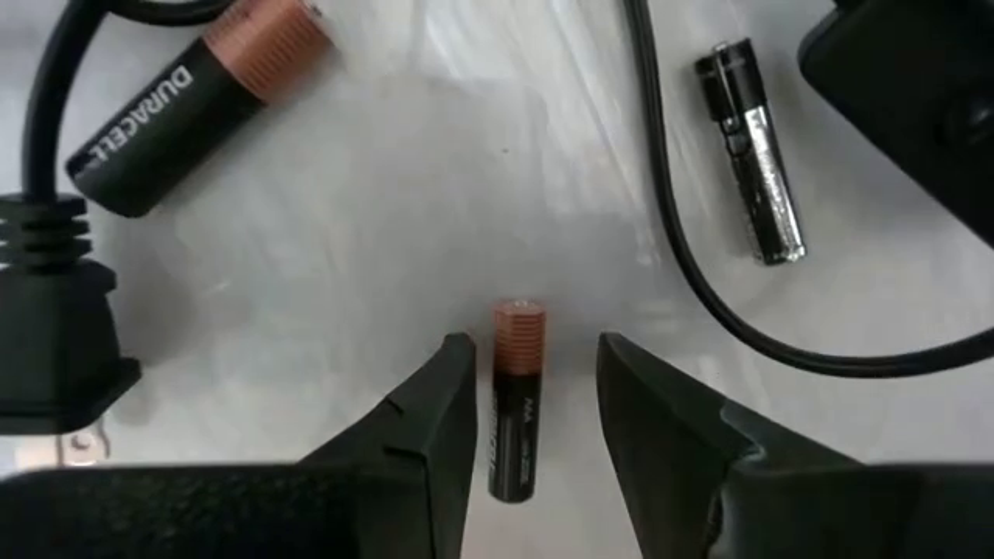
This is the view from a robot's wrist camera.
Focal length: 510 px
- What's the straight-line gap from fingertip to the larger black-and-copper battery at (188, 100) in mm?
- The separation between the fingertips and the larger black-and-copper battery at (188, 100) measures 84 mm.
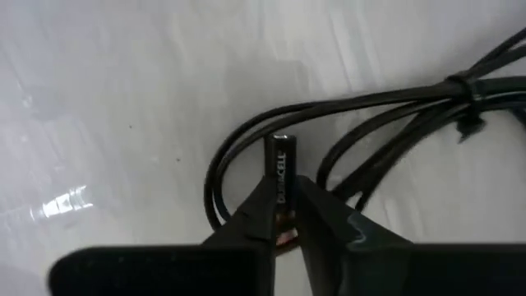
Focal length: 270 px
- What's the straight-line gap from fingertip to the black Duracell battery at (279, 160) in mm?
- The separation between the fingertips and the black Duracell battery at (279, 160) measures 15 mm.
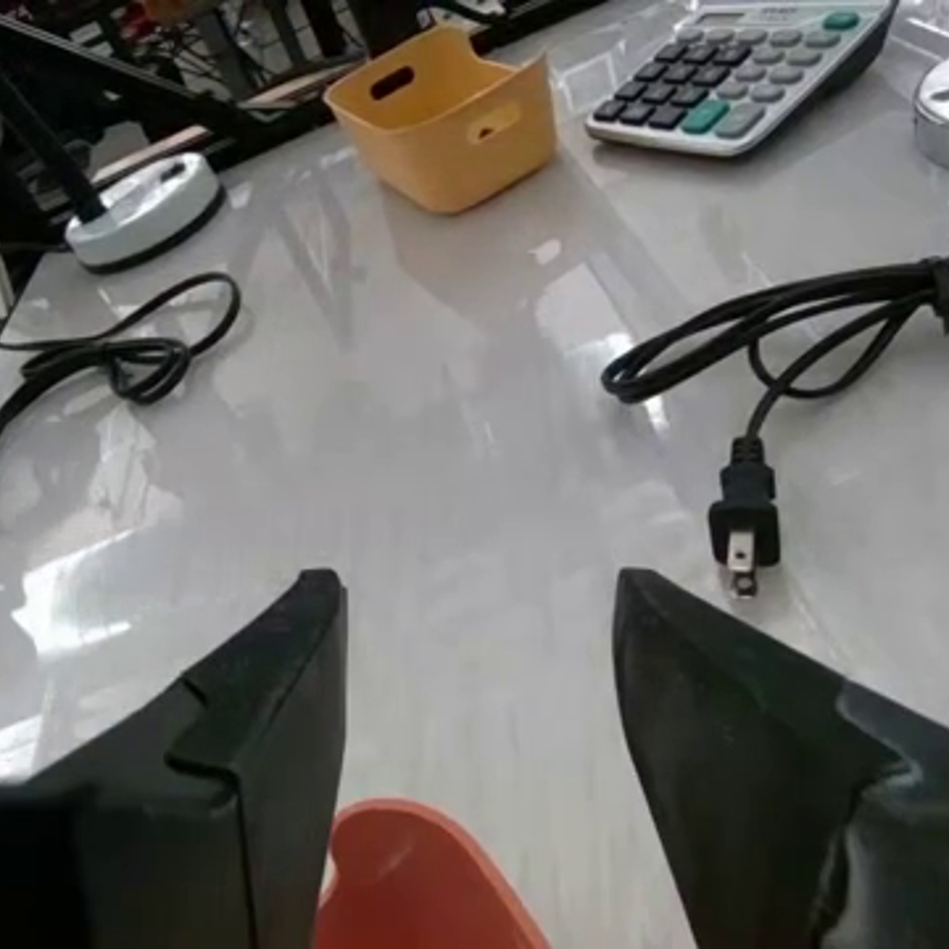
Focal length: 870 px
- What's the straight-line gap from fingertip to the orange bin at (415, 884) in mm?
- The separation between the fingertips and the orange bin at (415, 884) measures 103 mm.
